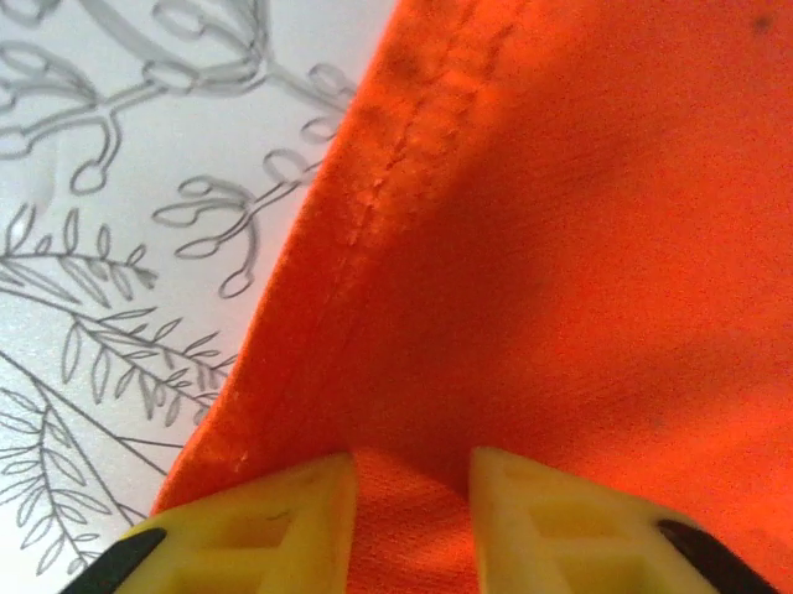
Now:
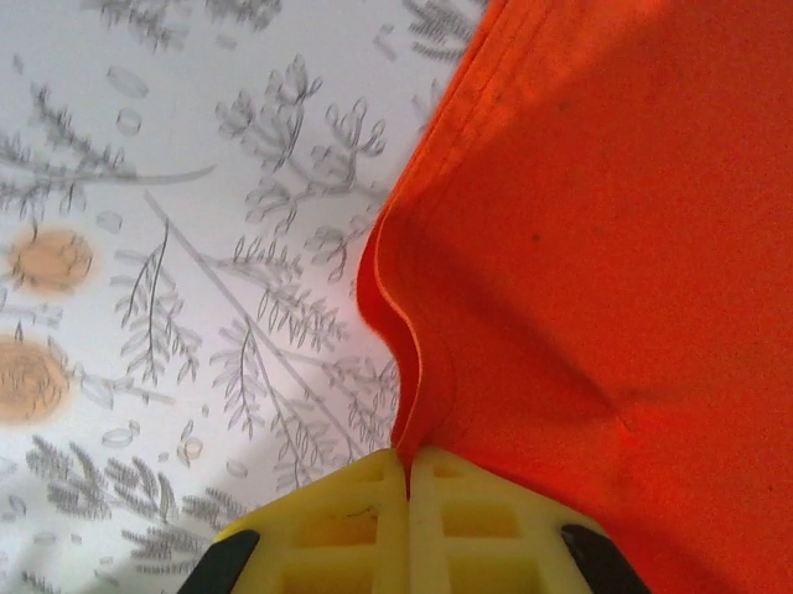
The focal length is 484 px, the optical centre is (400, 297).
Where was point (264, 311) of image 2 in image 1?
[76, 365]
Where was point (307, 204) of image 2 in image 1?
[148, 123]
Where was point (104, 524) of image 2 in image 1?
out of view
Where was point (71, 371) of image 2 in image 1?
out of view
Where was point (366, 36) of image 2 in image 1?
out of view
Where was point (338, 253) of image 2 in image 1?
[238, 238]
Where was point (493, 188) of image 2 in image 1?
[587, 91]
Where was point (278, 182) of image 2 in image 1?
[56, 61]
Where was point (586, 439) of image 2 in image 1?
hidden
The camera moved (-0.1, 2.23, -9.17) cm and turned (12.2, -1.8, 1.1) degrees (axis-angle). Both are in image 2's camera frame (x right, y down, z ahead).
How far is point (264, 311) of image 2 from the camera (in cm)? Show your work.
In image 1: (76, 365)
Lens distortion: small
With the camera's turn undone = (76, 365) rotated by (-12.2, 1.8, -1.1) degrees = (83, 479)
Parallax in x = 83 - 264 = -181 px
Pixels from centre = 83 - 400 = -317 px
Depth = (focal length * move right - pixels from centre * move ahead) / parallax = (484 * (-0.1) - (-317) * (-9.17)) / (-181) = (-48.4 - 2906.89) / (-181) = -2955.29 / (-181) = 16.3 cm
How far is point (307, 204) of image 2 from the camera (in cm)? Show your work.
In image 1: (148, 123)
Lens distortion: small
With the camera's turn undone = (148, 123) rotated by (-12.2, 1.8, -1.1) degrees = (177, 239)
Parallax in x = 177 - 307 = -130 px
Pixels from centre = 177 - 400 = -223 px
Depth = (focal length * move right - pixels from centre * move ahead) / parallax = (484 * (-0.1) - (-223) * (-9.17)) / (-130) = (-48.4 - 2044.91) / (-130) = -2093.31 / (-130) = 16.1 cm
